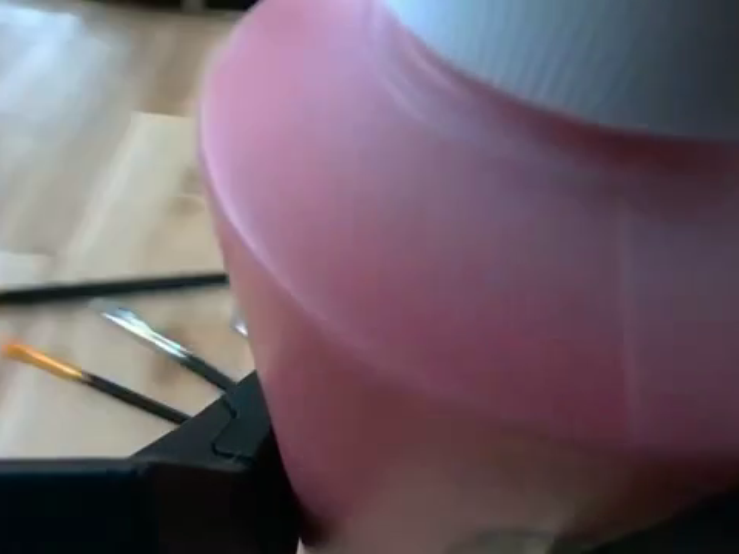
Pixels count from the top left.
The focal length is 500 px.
The real-world distance between pixel column 487, row 220 and pixel column 120, row 477 is approximately 4.0 centimetres.
From the viewpoint of this photo, pixel column 137, row 203 is 30.0 centimetres away.
Seen from the camera, pixel column 188, row 405 lies at a depth of 21.7 centimetres.
Given pixel column 487, row 220 and pixel column 199, row 51, the farther one from the lens is pixel column 199, row 51.
Checking pixel column 57, row 507 against pixel column 148, row 300, the farther from the camera turns out to be pixel column 148, row 300.
The distance from pixel column 148, row 300 to pixel column 199, row 51 is 29.9 centimetres.
Measured from the camera, pixel column 120, row 477 is 3.4 centimetres away.
The distance of pixel column 188, row 405 from pixel column 137, row 203 is about 14.5 centimetres.
